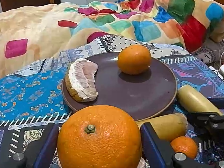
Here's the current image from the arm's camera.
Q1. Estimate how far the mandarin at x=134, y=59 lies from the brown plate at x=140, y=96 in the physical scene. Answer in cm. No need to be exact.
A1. Looks like 7 centimetres.

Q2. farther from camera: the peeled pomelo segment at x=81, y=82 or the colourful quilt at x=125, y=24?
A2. It's the colourful quilt.

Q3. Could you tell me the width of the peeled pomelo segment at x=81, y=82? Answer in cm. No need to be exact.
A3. roughly 5 centimetres

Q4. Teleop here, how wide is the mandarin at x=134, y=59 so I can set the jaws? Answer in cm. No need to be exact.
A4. Best guess: 6 centimetres.

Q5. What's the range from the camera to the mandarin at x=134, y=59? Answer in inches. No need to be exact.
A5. Around 10 inches.

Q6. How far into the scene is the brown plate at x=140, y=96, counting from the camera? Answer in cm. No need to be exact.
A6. 25 centimetres or so.

